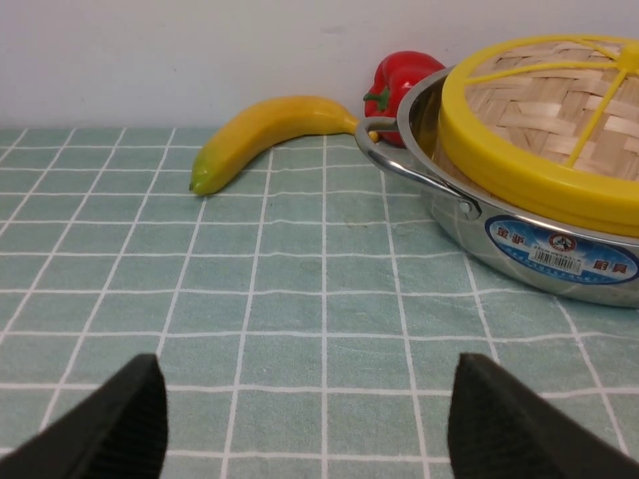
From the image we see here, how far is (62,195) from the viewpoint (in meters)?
0.461

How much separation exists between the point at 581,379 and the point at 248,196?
26.3cm

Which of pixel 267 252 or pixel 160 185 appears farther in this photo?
pixel 160 185

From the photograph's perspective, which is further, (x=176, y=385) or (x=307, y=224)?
(x=307, y=224)

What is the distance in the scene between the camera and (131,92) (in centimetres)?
54.6

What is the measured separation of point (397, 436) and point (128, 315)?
172 millimetres

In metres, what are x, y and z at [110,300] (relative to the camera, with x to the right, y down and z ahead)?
(-0.129, 0.037, 0.365)

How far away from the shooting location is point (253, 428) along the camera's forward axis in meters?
0.289

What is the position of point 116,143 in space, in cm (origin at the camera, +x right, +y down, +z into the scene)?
(-18.1, -8.6, 53.1)

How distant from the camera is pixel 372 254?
1.331 feet

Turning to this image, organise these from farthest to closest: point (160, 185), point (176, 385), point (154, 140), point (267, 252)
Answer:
1. point (154, 140)
2. point (160, 185)
3. point (267, 252)
4. point (176, 385)

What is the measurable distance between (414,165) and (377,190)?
112 mm

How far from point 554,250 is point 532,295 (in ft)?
0.189

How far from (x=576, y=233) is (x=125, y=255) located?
0.905ft

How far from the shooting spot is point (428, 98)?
0.430 meters

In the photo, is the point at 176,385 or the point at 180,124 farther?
the point at 180,124

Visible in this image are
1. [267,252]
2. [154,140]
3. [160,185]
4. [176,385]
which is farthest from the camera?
[154,140]

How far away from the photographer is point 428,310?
360 millimetres

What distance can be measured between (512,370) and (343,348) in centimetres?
8.9

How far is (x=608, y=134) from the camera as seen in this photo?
1.374 feet

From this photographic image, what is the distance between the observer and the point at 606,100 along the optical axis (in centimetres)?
38.4

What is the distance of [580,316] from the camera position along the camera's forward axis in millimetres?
356

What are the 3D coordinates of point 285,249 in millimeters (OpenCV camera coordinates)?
(-23, 7, 409)
